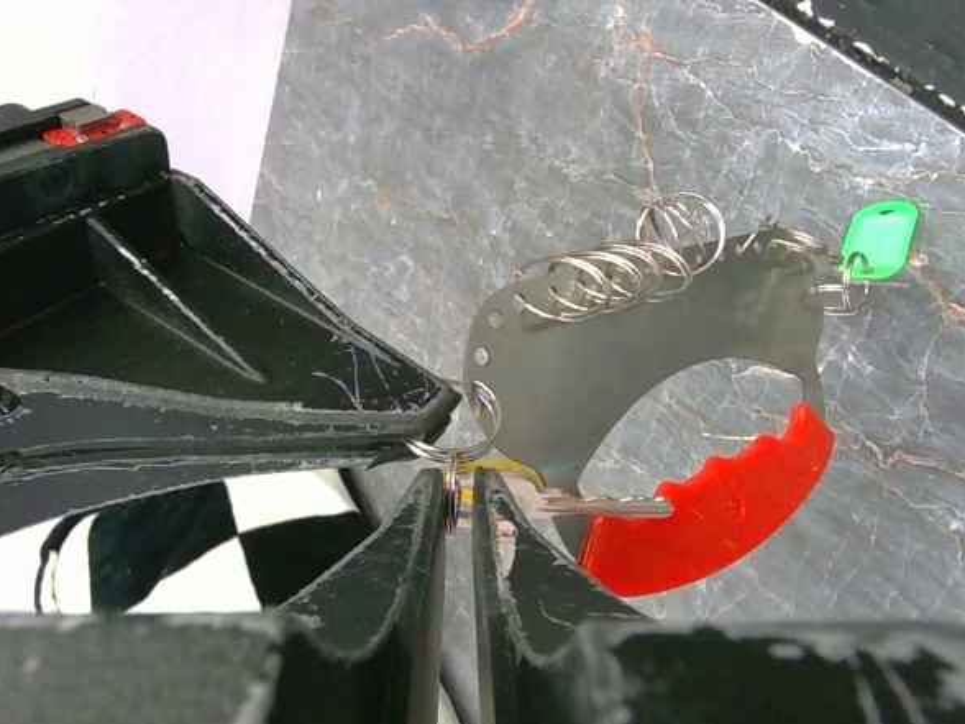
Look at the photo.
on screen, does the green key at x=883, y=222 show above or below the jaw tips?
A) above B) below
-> A) above
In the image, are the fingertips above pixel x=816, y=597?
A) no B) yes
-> B) yes
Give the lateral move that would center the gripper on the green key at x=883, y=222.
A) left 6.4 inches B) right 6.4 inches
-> B) right 6.4 inches
